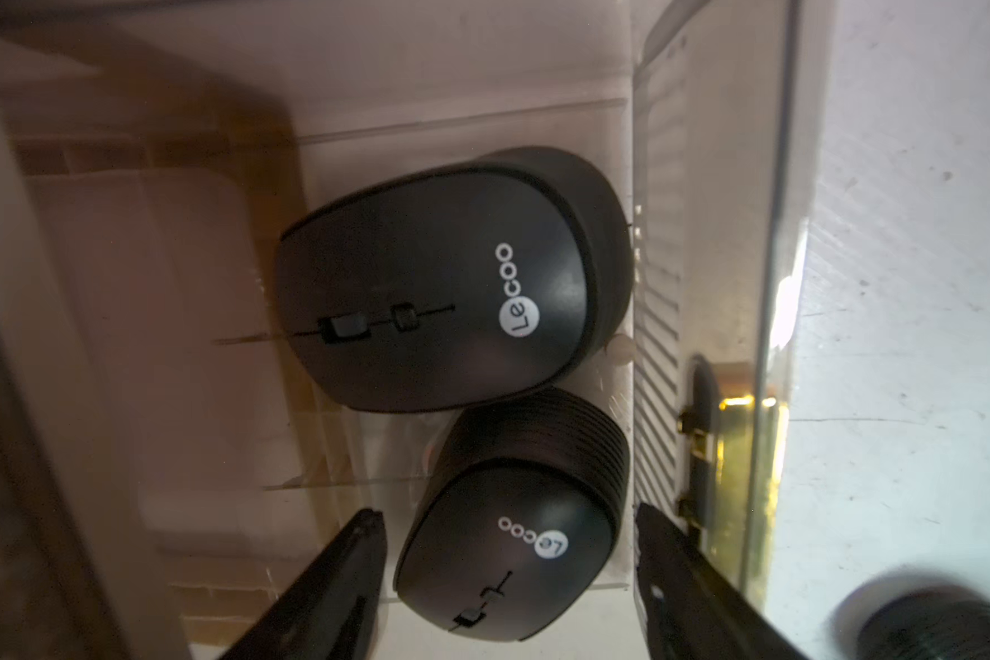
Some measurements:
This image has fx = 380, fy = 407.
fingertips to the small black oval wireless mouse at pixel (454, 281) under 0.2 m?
yes
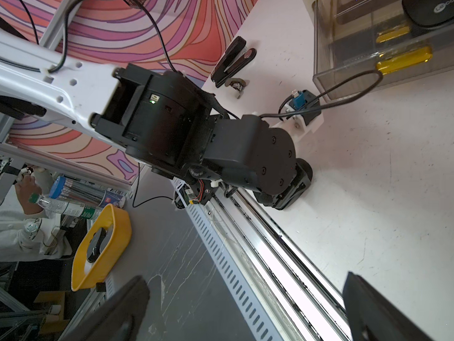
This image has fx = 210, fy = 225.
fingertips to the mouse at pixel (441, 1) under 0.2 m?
no
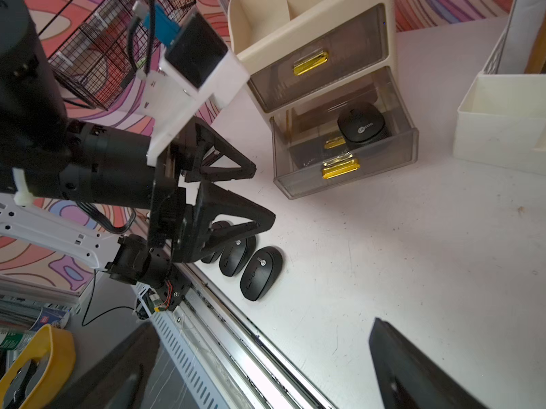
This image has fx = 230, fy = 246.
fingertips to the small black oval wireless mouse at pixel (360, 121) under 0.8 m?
yes
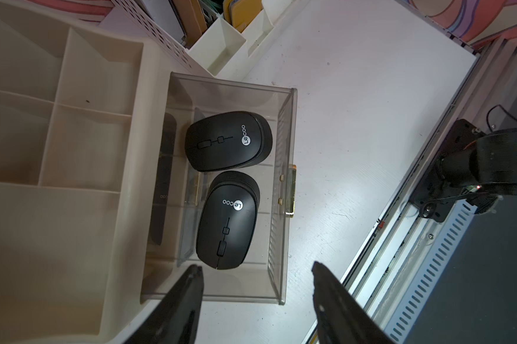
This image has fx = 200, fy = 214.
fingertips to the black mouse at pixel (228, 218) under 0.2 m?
yes
